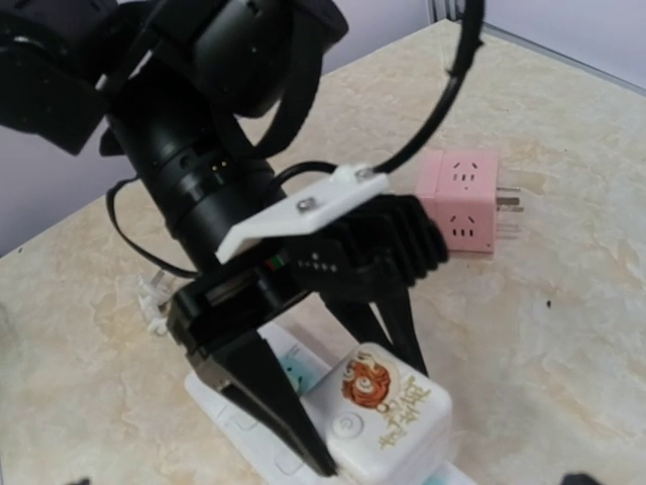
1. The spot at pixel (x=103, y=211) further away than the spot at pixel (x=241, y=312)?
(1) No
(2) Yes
(2)
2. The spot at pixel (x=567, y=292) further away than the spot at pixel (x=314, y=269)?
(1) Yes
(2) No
(1)
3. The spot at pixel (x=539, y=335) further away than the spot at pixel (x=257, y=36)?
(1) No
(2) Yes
(2)
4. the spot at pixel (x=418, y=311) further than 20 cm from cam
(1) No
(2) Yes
(2)
